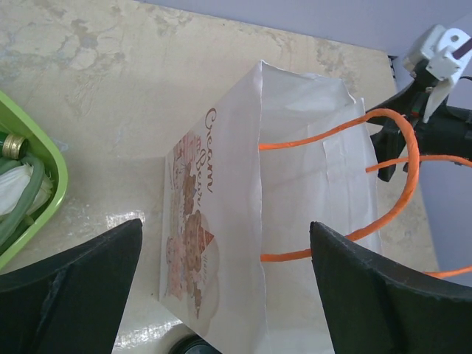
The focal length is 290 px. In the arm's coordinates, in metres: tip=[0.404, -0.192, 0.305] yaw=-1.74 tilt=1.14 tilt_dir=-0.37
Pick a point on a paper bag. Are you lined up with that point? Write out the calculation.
Paper bag: pixel (240, 203)
Where the gripper would land, going straight down: (147, 244)
Error right in the picture ~ 0.028 m
Error up in the picture ~ 0.021 m
Picture right, in the arm's axes = (cos(yaw), sin(yaw)) = (cos(-1.74), sin(-1.74)) = (-0.168, -0.986)
Picture up, in the arm's axes = (-sin(yaw), cos(yaw)) = (0.986, -0.168)
Move = error right * picture right + error up * picture up = 0.028 * (-0.168, -0.986) + 0.021 * (0.986, -0.168) = (0.016, -0.031) m
New position = tip + move = (0.404, -0.192) + (0.016, -0.031) = (0.420, -0.223) m
Distance to move = sqrt(0.016**2 + (-0.031)**2) = 0.035 m
Lined up (within 0.02 m)? 0.035 >= 0.02, so no
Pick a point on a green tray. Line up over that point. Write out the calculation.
Green tray: pixel (15, 121)
Where the gripper would land, going straight down: (147, 244)
Error right in the picture ~ -0.157 m
Error up in the picture ~ 0.123 m
Picture right, in the arm's axes = (cos(yaw), sin(yaw)) = (cos(-1.74), sin(-1.74)) = (-0.168, -0.986)
Picture up, in the arm's axes = (-sin(yaw), cos(yaw)) = (0.986, -0.168)
Move = error right * picture right + error up * picture up = -0.157 * (-0.168, -0.986) + 0.123 * (0.986, -0.168) = (0.148, 0.134) m
New position = tip + move = (0.404, -0.192) + (0.148, 0.134) = (0.552, -0.058) m
Distance to move = sqrt(0.148**2 + 0.134**2) = 0.200 m
Lined up before the move (within 0.02 m)? 0.200 >= 0.02, so no
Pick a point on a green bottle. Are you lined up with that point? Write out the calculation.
Green bottle: pixel (13, 145)
Where the gripper would land, going straight down: (147, 244)
Error right in the picture ~ -0.159 m
Error up in the picture ~ 0.102 m
Picture right, in the arm's axes = (cos(yaw), sin(yaw)) = (cos(-1.74), sin(-1.74)) = (-0.168, -0.986)
Picture up, in the arm's axes = (-sin(yaw), cos(yaw)) = (0.986, -0.168)
Move = error right * picture right + error up * picture up = -0.159 * (-0.168, -0.986) + 0.102 * (0.986, -0.168) = (0.127, 0.140) m
New position = tip + move = (0.404, -0.192) + (0.127, 0.140) = (0.531, -0.052) m
Distance to move = sqrt(0.127**2 + 0.140**2) = 0.189 m
Lined up (within 0.02 m)? 0.189 >= 0.02, so no
